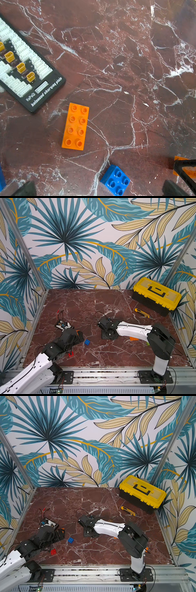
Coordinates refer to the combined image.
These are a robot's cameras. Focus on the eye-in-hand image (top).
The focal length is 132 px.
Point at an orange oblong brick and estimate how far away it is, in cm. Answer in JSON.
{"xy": [75, 126], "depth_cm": 19.8}
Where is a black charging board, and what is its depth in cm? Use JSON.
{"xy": [0, 57], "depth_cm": 17.2}
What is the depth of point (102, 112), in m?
0.231
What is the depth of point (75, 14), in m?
0.249
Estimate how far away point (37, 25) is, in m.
0.217
